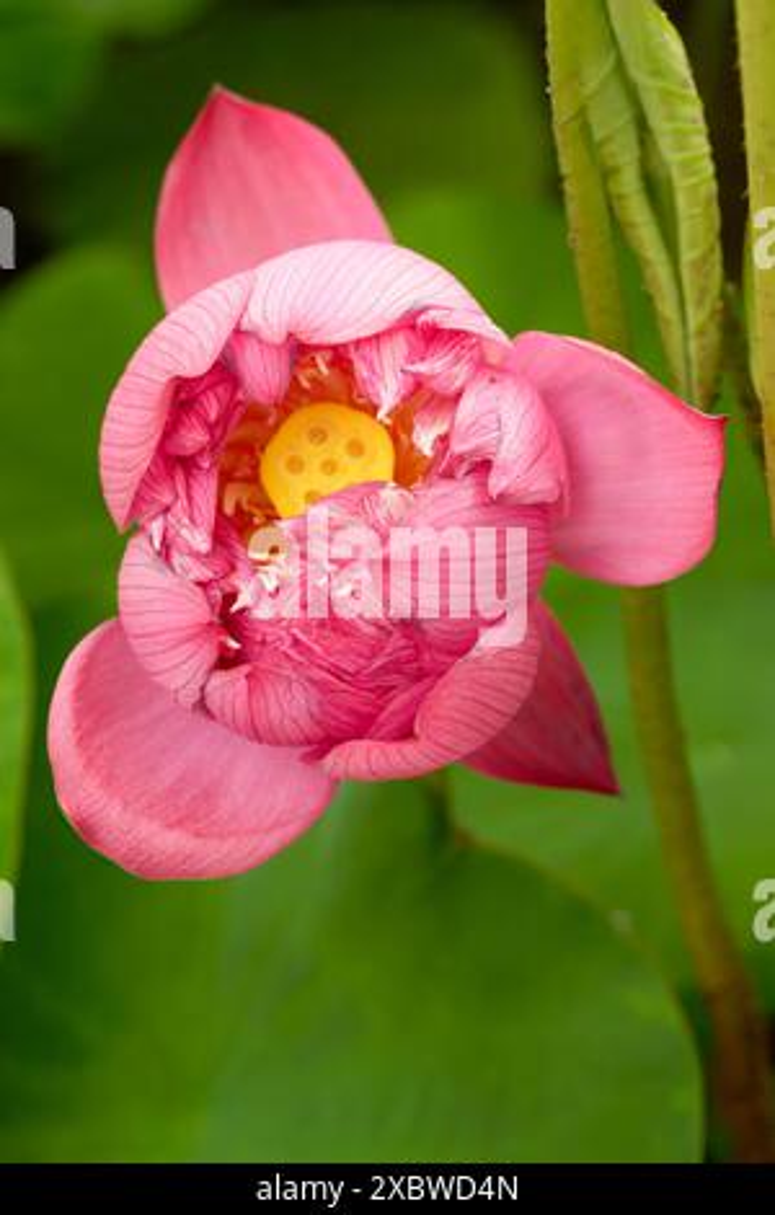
The depth at the outer petal @ (x=277, y=319) is 0.572 m.
The pink lotus blossom @ (x=437, y=448) lies at roughly 0.590 m from the camera.
Looking through the camera, the pink petal @ (x=169, y=774) is about 0.615 m away.
The distance from the camera to the yellow seed pod @ (x=324, y=456) is 0.618 m.
The camera is separated from pixel (x=293, y=448) by 0.620 m.
Pixel (x=171, y=862) appears at a camera distance of 0.597 m.
